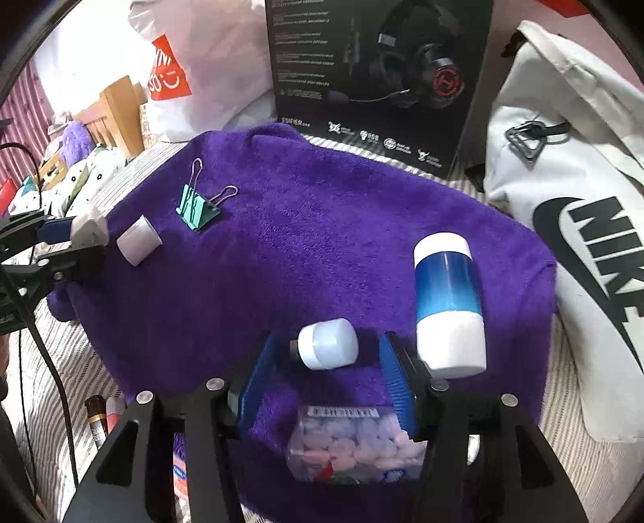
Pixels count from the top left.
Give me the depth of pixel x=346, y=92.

Estimated at 19 centimeters.

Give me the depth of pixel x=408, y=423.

Estimated at 7 centimeters.

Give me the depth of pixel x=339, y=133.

Estimated at 23 centimeters.

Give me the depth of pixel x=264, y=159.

Estimated at 19 centimeters.

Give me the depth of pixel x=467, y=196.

Estimated at 14 centimeters.

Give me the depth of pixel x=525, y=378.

Estimated at 9 centimeters.

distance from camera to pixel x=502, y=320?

Looks like 12 centimeters.

